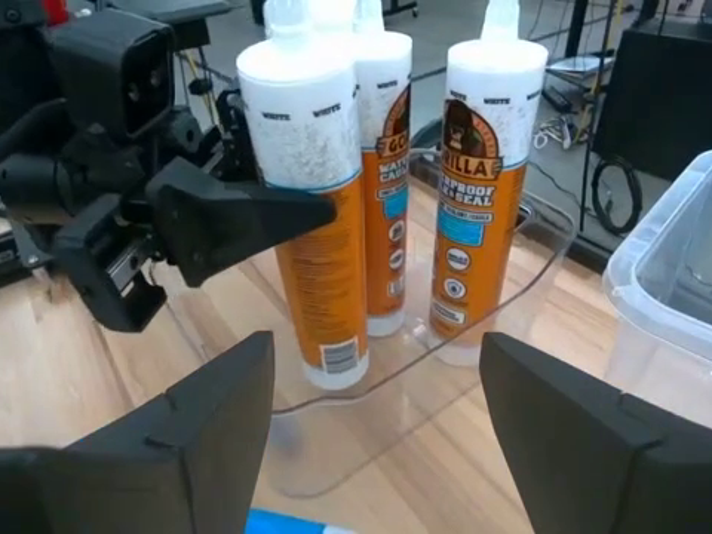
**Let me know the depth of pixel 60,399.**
Estimated at 14.1 in.

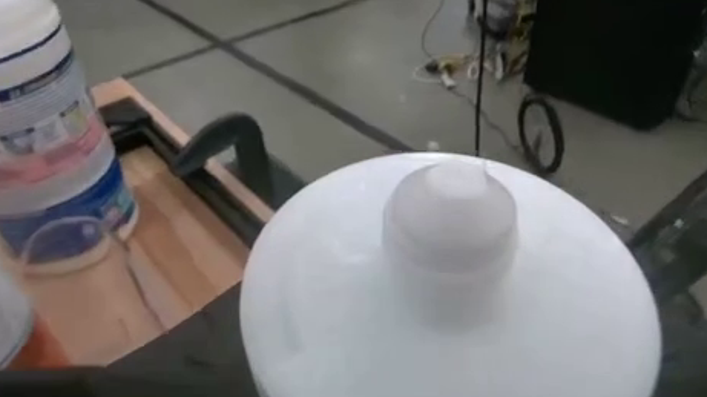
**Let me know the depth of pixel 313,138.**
Estimated at 80.5 in.

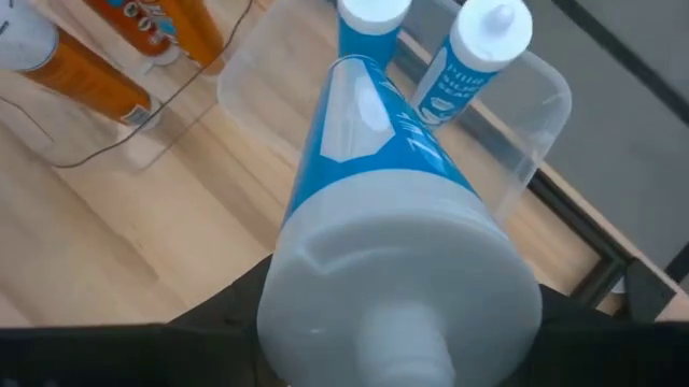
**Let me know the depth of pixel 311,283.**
Estimated at 2.4 in.

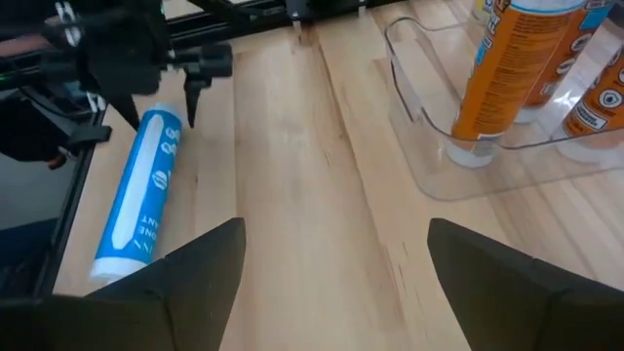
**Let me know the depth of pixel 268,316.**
Estimated at 11.0 in.

